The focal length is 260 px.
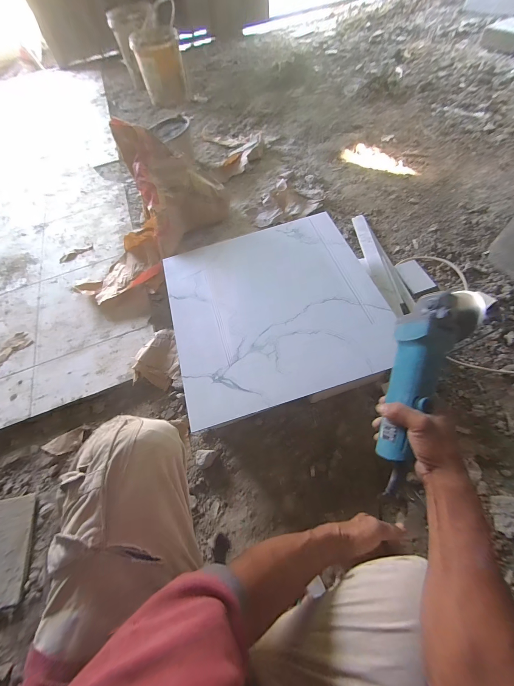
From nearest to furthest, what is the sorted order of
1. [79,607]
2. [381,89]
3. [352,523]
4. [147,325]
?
[79,607]
[352,523]
[147,325]
[381,89]

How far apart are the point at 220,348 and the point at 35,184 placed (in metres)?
1.58

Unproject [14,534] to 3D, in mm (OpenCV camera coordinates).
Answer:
(-612, 484, 664)

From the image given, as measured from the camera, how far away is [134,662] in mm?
173

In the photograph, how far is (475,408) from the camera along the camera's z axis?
0.71 meters

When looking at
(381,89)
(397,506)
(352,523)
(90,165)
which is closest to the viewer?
(352,523)

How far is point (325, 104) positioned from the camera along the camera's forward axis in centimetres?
171.5

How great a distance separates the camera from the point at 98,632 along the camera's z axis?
0.905 feet

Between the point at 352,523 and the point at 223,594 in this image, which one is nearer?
the point at 223,594

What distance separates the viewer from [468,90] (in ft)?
5.52

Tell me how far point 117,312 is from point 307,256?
683 mm

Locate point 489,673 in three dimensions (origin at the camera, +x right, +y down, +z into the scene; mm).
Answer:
(209, 297, 237)

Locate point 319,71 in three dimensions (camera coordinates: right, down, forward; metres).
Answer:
(0.475, -2.060, 1.995)

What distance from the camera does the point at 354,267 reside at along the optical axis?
0.80 meters

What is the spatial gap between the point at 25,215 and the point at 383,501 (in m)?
1.88

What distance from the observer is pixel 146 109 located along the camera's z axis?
6.120 feet

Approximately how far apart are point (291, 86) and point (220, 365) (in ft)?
7.34

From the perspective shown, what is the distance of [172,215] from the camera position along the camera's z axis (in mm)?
1037

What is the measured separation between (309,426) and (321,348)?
21.3cm

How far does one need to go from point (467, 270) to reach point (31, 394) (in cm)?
149.9

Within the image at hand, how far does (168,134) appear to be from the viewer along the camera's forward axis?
51.29 inches

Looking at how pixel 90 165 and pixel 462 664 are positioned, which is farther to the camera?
pixel 90 165
